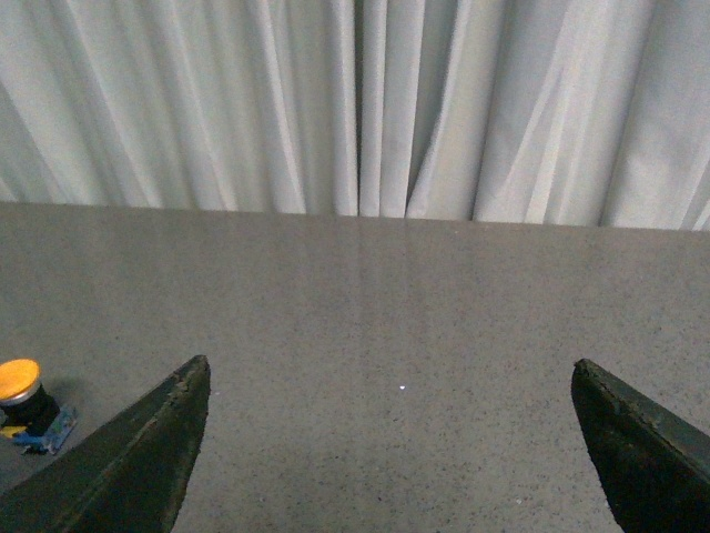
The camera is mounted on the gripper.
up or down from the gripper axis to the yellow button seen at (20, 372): down
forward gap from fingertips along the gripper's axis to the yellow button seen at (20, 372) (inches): 6.5
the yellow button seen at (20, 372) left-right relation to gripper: left
